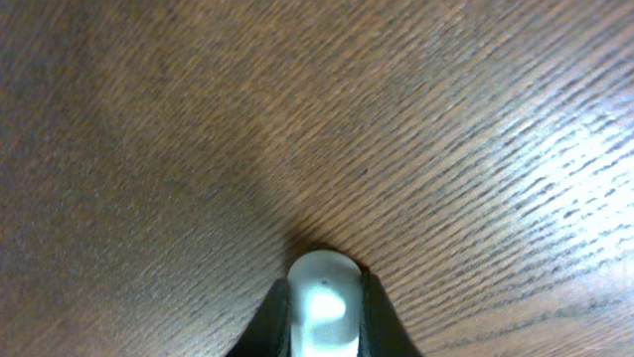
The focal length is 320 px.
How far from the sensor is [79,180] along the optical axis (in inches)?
3.65

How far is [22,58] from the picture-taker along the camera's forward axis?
8.3cm

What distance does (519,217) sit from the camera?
0.09m

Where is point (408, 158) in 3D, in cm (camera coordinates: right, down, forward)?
(2.4, -0.5, 8.4)

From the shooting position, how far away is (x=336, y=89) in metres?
0.08

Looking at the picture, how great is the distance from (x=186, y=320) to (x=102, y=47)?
8.5cm

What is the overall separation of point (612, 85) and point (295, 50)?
75 mm

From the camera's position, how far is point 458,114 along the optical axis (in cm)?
7.9

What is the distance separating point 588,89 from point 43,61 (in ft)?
0.45

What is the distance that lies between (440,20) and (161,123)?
7.4 centimetres

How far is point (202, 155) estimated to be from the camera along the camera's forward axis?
0.09m

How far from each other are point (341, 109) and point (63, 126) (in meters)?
0.08

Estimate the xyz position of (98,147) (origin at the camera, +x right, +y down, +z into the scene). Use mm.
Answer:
(-61, -9, 89)

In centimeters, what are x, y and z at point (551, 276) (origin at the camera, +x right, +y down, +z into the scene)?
(6.7, 2.8, 9.2)

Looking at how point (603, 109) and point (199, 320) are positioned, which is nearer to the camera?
point (603, 109)

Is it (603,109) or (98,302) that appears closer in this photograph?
(603,109)

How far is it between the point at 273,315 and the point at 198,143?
1.90 inches

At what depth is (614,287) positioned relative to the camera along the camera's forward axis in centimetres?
9.1

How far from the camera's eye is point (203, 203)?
0.302 ft

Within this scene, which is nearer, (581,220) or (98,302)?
(581,220)

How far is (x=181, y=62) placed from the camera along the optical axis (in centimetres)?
8.0
